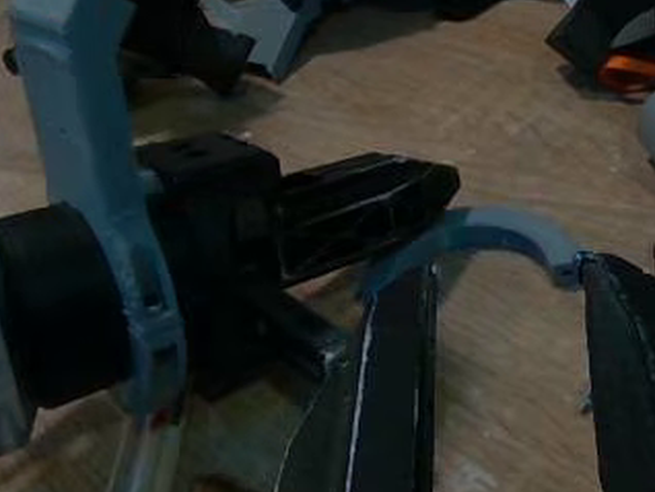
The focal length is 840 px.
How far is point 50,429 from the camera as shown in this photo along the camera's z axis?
26.6 cm

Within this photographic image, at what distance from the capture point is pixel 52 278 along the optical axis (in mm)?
202

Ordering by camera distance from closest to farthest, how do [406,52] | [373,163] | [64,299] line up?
1. [64,299]
2. [373,163]
3. [406,52]

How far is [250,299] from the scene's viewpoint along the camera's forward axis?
22.9 centimetres

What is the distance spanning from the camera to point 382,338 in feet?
0.279

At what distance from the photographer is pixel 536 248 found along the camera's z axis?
0.265 metres

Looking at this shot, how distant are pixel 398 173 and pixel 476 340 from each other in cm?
5.7

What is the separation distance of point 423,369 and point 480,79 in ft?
0.967

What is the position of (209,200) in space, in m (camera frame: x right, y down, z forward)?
(-0.030, -0.012, 0.222)

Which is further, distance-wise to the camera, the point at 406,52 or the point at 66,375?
the point at 406,52

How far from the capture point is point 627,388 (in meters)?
0.082

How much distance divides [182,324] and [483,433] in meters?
0.083

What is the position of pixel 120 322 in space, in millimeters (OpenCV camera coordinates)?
(-49, 18, 210)

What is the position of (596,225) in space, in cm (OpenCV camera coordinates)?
(8.9, -0.7, 26.9)

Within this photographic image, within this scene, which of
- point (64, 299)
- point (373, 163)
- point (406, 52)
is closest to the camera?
point (64, 299)

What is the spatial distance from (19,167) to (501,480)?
0.876 ft

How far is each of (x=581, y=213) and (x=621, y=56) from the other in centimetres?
7.8

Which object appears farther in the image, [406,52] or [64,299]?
[406,52]

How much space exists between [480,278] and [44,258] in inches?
5.19

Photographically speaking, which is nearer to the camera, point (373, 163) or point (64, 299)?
point (64, 299)

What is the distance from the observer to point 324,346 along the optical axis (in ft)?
0.708

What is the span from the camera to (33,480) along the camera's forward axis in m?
0.252

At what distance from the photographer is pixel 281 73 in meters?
0.400
